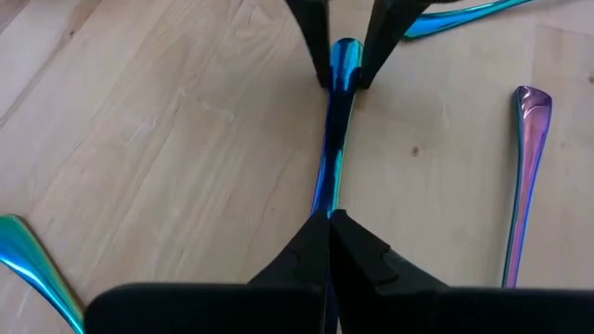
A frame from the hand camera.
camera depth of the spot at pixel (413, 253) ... 13.5 centimetres
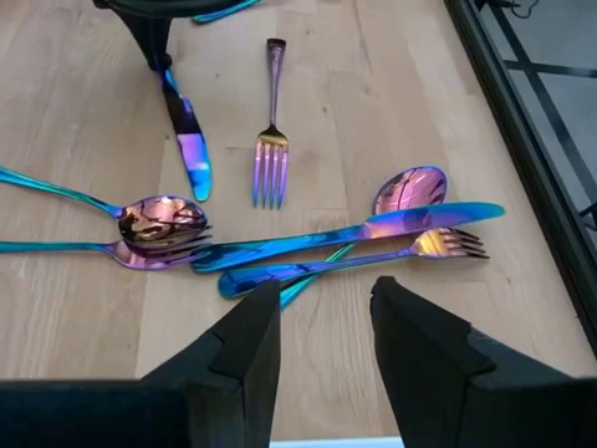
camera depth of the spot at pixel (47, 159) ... 28.3 centimetres
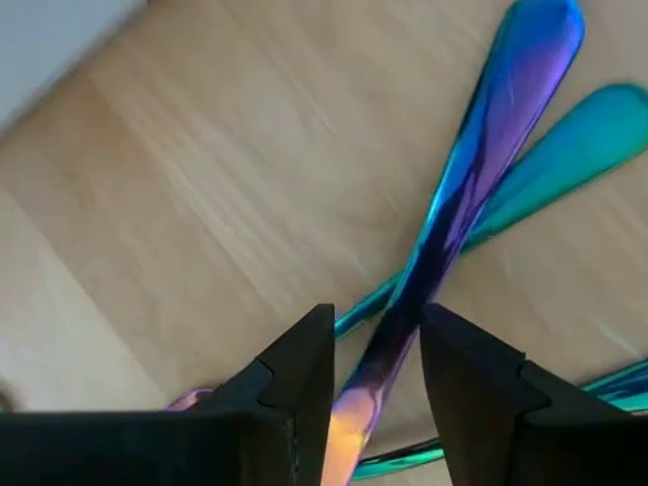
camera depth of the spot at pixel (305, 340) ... 7.9 centimetres
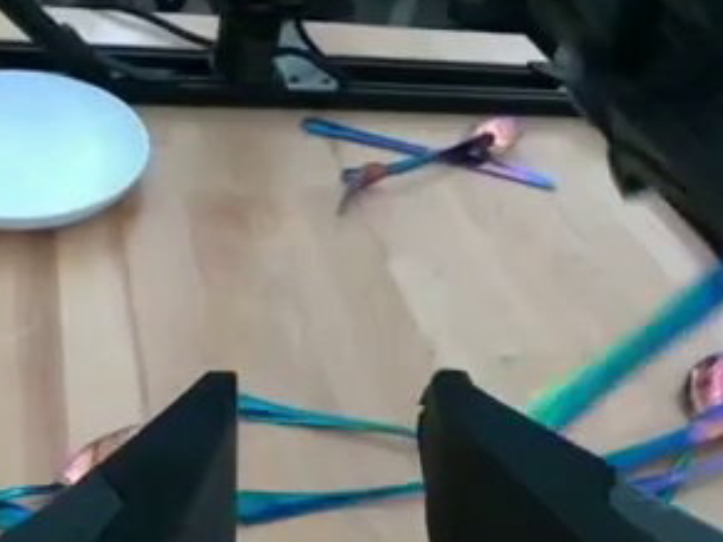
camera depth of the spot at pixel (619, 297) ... 63.7 centimetres
